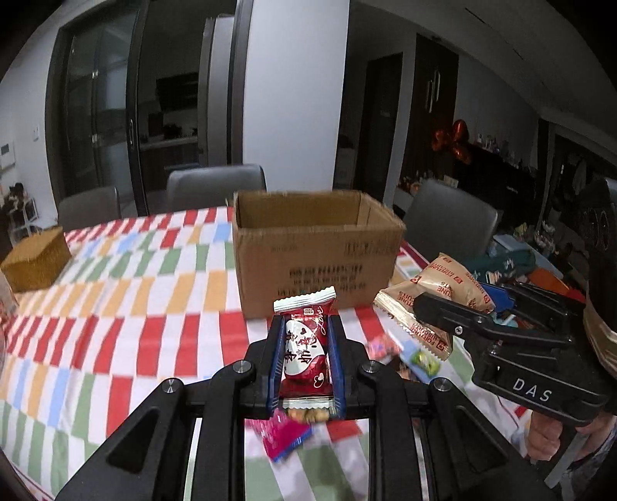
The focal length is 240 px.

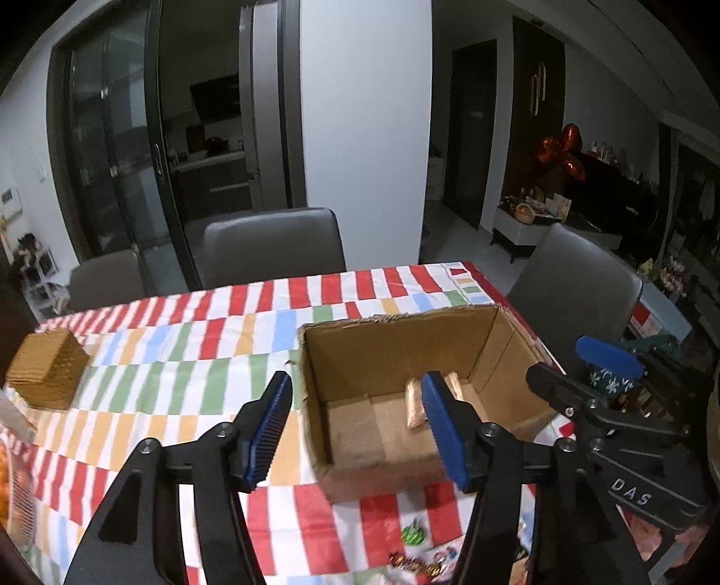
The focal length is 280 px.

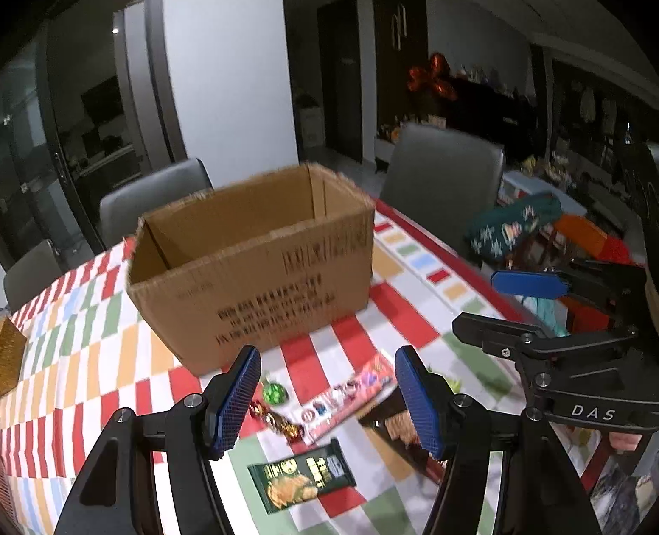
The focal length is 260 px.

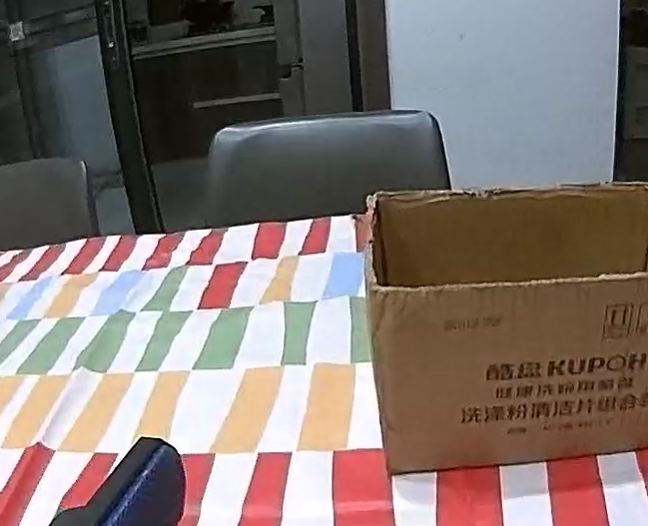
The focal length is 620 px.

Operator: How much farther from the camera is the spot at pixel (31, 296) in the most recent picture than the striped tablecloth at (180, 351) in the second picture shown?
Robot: 30.2 cm
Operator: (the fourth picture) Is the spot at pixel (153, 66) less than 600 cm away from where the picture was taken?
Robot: yep
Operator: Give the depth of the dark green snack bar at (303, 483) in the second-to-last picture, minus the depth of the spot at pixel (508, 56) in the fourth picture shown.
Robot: -123.7 cm
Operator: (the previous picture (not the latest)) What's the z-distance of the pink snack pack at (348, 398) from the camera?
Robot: 23.0 cm
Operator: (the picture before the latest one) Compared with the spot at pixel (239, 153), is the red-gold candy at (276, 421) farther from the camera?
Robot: nope
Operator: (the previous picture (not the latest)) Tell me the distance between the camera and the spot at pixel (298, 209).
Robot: 35.4 cm
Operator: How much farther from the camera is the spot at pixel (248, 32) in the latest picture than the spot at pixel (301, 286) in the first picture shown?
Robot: 291.7 cm
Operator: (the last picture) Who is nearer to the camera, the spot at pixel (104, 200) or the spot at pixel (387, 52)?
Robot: the spot at pixel (387, 52)
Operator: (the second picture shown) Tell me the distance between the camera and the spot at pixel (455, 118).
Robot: 257.0 cm
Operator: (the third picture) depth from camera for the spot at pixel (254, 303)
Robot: 22.8 cm
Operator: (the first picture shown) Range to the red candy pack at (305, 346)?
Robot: 10.4 cm
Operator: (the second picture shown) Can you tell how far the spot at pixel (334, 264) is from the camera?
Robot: 70.5 cm
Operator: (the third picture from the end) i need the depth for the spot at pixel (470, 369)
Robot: 36.2 cm
